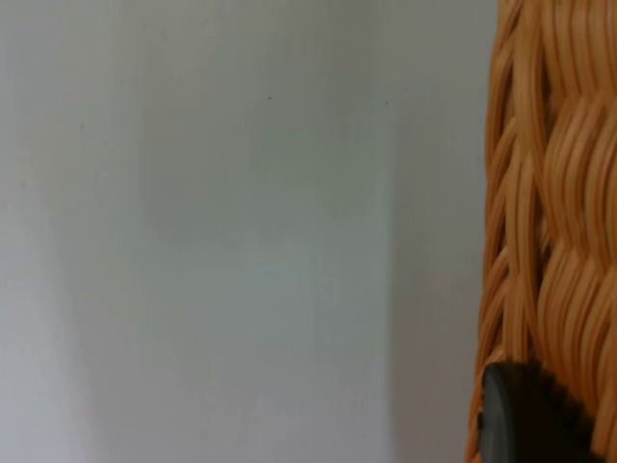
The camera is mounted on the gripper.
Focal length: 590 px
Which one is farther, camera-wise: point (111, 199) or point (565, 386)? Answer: point (111, 199)
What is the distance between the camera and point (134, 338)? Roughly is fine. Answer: about 0.19m
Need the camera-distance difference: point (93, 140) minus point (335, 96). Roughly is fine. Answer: about -0.03m
